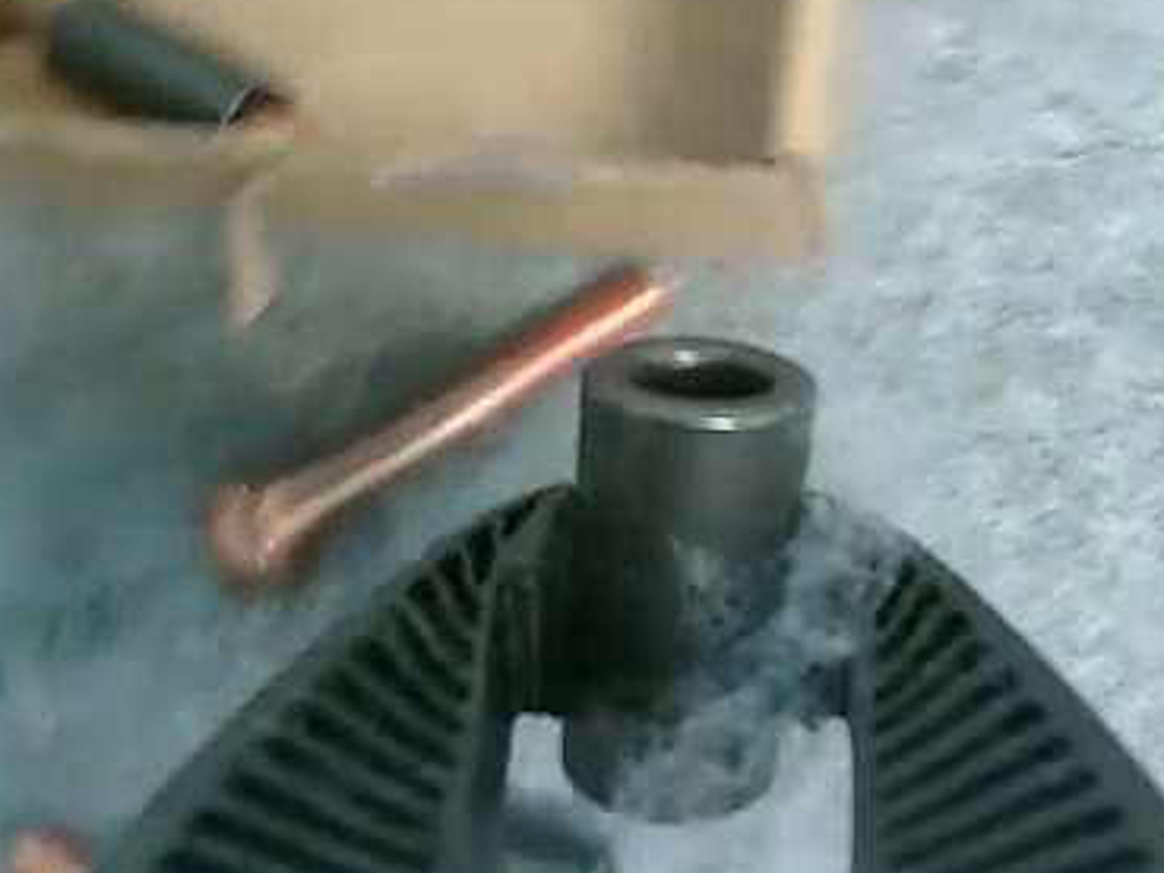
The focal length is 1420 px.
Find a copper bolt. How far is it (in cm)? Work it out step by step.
Location: (264, 526)
Opposite edges: (216, 557), (666, 307)
Apparent size = √((666 − 216)² + (557 − 307)²) = 515 px
Physical size ≈ 7.4 cm
Distance from the camera = focal length × physical size / apparent size = 1420 × 7.4 / 515 = 20.4 cm
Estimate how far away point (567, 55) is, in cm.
23.2
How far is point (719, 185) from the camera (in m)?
0.177
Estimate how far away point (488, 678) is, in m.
0.102
